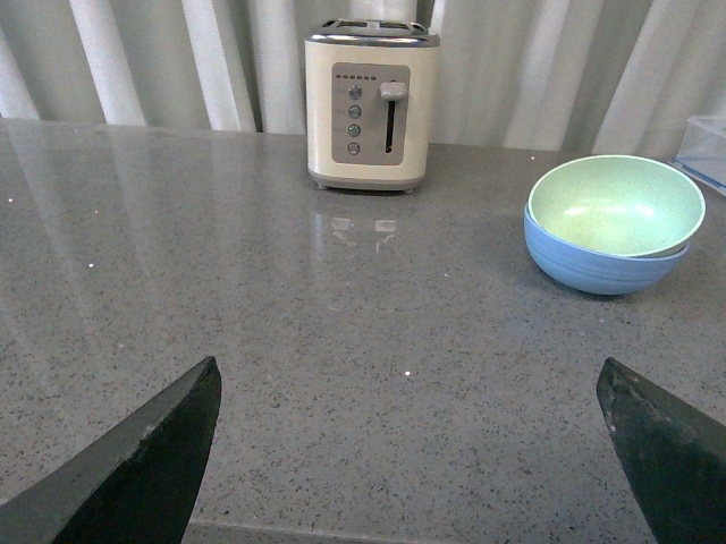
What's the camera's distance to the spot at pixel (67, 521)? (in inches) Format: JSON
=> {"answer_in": 2.2}
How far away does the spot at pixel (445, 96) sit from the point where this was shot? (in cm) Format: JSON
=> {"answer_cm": 73.9}
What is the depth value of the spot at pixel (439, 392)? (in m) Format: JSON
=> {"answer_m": 0.304}
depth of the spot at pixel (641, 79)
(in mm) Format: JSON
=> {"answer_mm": 700}
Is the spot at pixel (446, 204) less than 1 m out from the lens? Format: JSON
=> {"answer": true}
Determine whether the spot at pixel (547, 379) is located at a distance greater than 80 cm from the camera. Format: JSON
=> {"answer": false}
